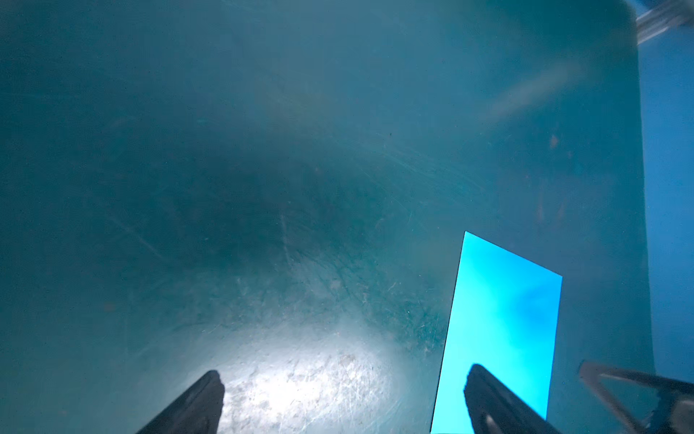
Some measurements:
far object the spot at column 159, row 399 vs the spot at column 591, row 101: spot at column 591, row 101
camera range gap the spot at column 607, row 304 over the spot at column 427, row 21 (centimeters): 13.5
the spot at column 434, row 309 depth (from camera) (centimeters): 24.3
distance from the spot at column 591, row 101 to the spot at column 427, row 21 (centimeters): 33.5
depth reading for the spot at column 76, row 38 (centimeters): 14.3
